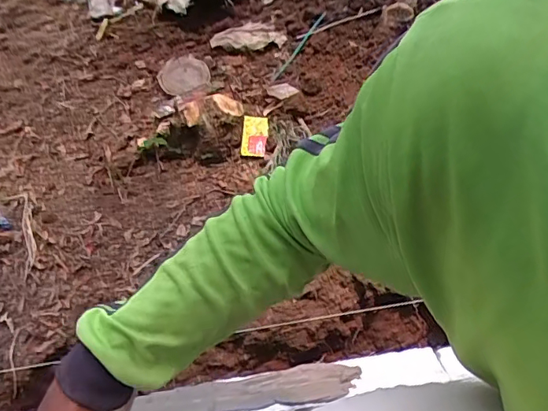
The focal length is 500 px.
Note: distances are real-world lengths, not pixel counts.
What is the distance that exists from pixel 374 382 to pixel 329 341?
110 millimetres

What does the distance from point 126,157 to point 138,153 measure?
4.9 centimetres

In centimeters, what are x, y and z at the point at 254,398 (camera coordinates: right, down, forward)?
(-3.1, 31.2, 80.8)

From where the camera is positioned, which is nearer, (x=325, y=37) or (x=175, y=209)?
(x=175, y=209)

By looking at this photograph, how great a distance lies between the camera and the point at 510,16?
0.198m

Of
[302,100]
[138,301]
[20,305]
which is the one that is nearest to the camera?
[138,301]

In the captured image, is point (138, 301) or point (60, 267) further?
point (60, 267)

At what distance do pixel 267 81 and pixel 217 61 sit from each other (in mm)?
150

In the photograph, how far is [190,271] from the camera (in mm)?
421

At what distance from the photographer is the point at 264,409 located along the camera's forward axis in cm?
79.7

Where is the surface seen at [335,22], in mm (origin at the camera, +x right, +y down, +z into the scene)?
(159, -472, 1291)

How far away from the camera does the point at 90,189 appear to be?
104.1cm

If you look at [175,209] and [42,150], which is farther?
[42,150]

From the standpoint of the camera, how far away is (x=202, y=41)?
4.223 feet

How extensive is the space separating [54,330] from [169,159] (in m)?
0.391

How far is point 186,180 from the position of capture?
1.020 m

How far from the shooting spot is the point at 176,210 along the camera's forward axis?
0.980 meters

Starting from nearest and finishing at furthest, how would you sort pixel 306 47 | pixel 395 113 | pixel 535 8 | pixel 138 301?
pixel 535 8 < pixel 395 113 < pixel 138 301 < pixel 306 47

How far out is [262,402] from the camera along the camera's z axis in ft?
2.625

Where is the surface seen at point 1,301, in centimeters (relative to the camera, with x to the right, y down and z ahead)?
(-50.0, 17.7, 91.8)

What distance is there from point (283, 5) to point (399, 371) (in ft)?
3.274

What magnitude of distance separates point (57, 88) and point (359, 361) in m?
0.989

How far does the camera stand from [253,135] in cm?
105.4
